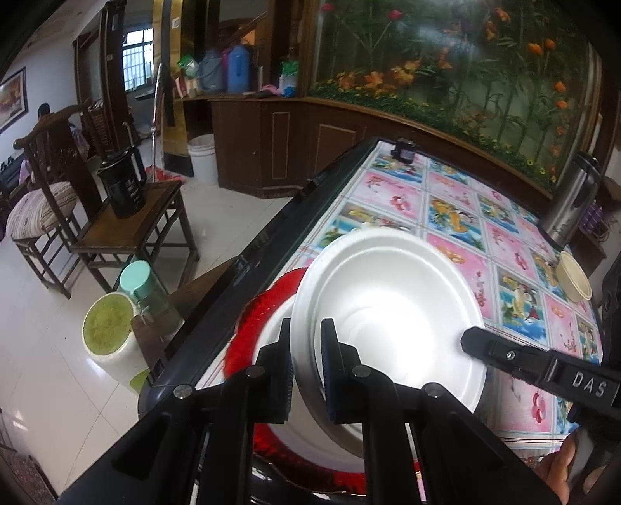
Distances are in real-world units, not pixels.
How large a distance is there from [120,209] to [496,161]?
5.956 feet

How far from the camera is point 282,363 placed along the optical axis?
8.5cm

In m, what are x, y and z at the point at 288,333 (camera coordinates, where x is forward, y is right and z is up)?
(0.102, -0.008, -0.031)

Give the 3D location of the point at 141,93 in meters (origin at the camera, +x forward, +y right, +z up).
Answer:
(2.425, -2.711, 2.762)

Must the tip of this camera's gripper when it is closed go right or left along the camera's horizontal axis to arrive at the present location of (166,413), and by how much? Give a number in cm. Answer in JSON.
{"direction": "left", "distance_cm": 4.3}

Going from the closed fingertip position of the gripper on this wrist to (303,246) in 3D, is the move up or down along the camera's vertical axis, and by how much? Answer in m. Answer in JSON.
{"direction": "up", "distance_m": 0.056}

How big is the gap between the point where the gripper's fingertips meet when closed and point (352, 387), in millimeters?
60

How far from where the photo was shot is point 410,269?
15.4 centimetres

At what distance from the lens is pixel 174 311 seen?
0.421 m

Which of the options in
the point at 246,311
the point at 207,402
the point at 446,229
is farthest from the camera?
the point at 446,229

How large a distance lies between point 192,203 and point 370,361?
1748 mm

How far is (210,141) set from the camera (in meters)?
1.574

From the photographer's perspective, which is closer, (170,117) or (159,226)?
(159,226)

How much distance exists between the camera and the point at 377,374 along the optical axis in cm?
7.5

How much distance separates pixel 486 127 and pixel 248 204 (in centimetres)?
161.4

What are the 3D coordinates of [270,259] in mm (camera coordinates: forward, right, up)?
(287, -45, 4)

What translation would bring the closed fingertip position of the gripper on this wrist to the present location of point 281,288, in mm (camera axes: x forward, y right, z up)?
(74, -22, 14)

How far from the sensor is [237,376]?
75 millimetres

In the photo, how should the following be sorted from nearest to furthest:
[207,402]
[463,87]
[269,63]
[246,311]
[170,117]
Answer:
[207,402], [246,311], [463,87], [269,63], [170,117]

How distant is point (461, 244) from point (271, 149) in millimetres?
1357

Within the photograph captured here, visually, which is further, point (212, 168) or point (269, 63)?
point (212, 168)

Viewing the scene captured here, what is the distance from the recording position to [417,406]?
0.208 ft

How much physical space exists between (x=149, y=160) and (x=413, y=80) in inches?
100.12

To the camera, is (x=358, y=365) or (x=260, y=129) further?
(x=260, y=129)

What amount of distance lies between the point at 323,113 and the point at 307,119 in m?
0.112

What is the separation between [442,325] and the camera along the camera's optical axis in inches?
5.81

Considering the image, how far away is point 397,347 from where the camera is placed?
149mm
